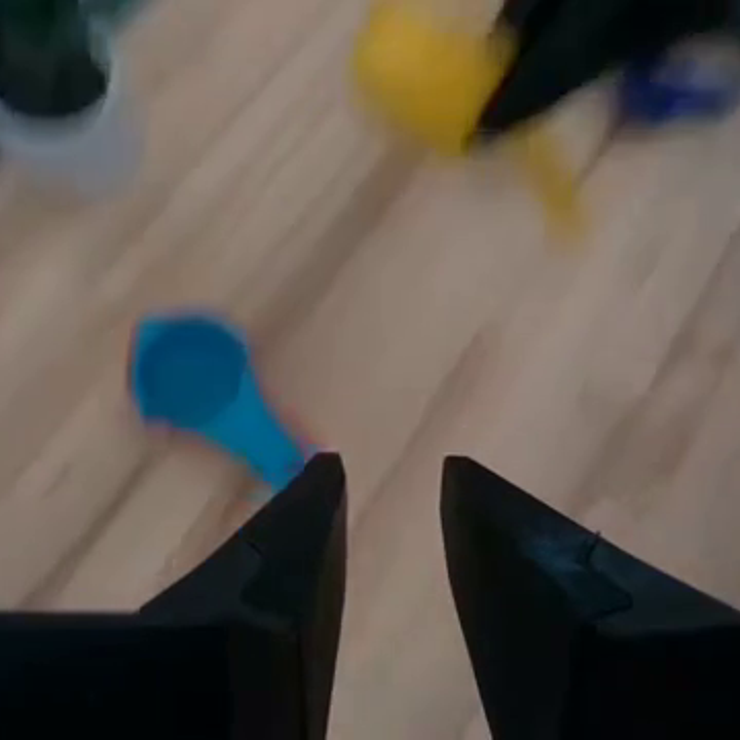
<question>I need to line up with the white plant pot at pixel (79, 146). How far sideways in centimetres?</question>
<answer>left by 18.8 cm</answer>
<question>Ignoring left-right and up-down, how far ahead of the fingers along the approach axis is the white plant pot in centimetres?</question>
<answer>37.4 cm</answer>
